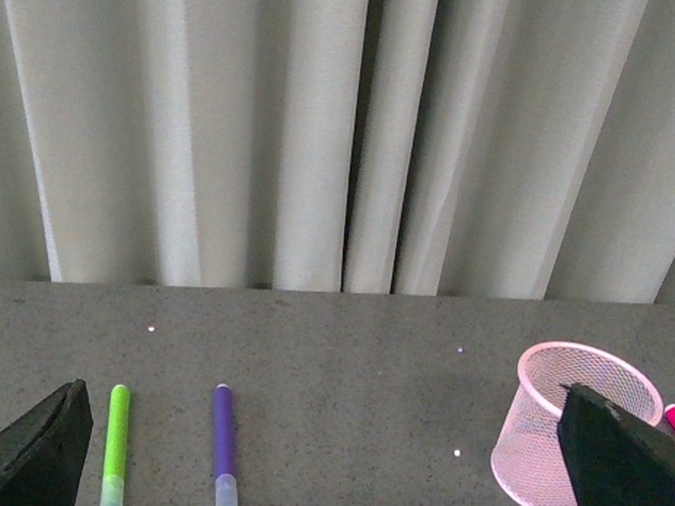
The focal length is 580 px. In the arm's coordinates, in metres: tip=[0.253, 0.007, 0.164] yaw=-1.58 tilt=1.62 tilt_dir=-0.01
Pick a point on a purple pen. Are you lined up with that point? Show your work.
Purple pen: at (222, 455)
Where the gripper would land if lowered straight down: below the image
Gap right in the image ~ -0.035 m
Gap up in the image ~ 0.252 m
Image right, in the arm's axes = (cos(yaw), sin(yaw)) = (cos(-1.58), sin(-1.58)) = (-0.009, -1.000)
Image up, in the arm's axes = (-sin(yaw), cos(yaw)) = (1.000, -0.009)
Move = gap right * image right + gap up * image up = -0.035 * (-0.009, -1.000) + 0.252 * (1.000, -0.009) = (0.252, 0.033) m
New position = tip + move = (0.253, 0.007) + (0.252, 0.033) = (0.505, 0.040) m
Length of the move = sqrt(0.252**2 + 0.033**2) = 0.254 m
Lined up (within 0.02 m)? 0.254 >= 0.02, so no
